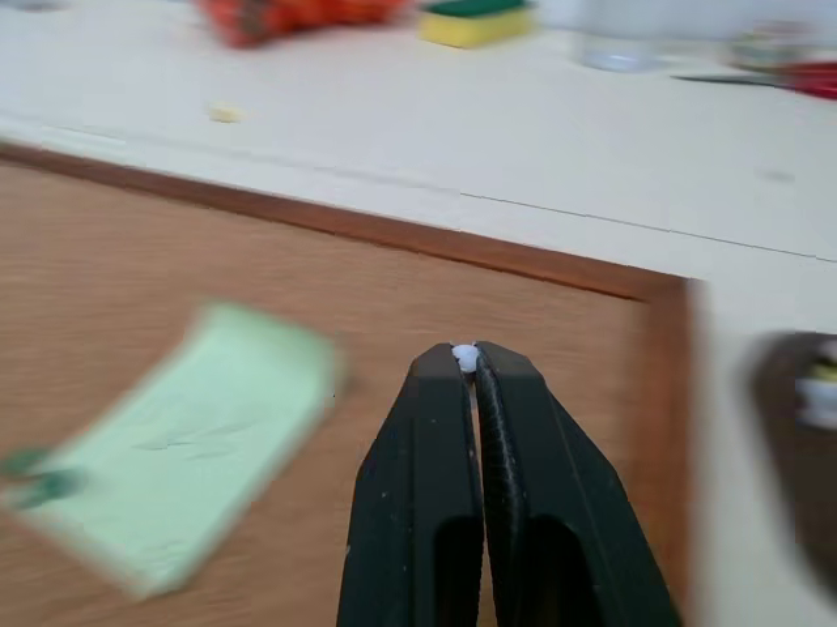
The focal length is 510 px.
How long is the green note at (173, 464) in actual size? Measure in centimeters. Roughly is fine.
8 cm
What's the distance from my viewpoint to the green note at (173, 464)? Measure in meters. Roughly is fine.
0.13 m
